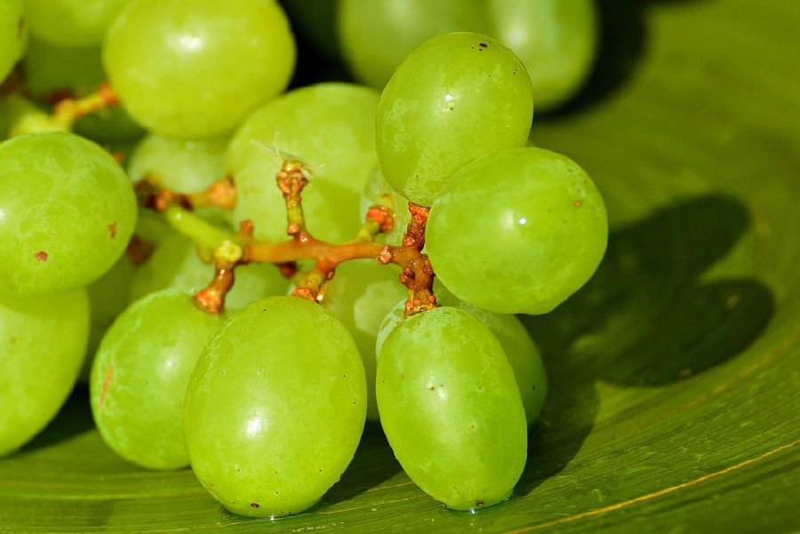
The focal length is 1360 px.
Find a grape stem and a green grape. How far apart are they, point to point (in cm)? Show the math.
Grape stem: pixel (299, 244), depth: about 14.5 cm
Green grape: pixel (276, 407), depth: about 13.3 cm
Offset in the image plane: about 1.6 cm
Depth offset = 14.5 - 13.3 = 1.2 cm
Total distance = sqrt(offset in the image plane^2 + depth offset^2) = sqrt(1.6^2 + 1.2^2) = 2.0 cm
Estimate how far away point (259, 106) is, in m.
0.171
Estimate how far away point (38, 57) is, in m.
0.190
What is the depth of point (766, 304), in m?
0.177
